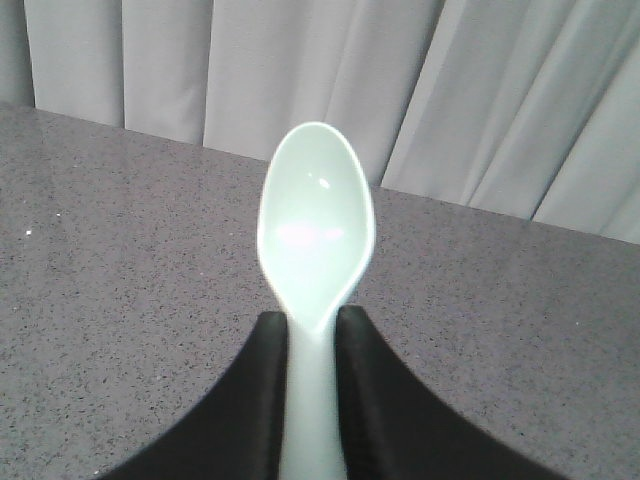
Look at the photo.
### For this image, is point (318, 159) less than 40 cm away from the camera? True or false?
True

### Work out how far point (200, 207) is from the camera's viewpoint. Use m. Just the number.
0.614

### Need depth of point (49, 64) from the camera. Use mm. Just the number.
692

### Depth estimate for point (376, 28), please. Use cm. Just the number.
59.9

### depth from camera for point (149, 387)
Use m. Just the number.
0.410

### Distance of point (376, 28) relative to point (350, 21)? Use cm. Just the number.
3.3

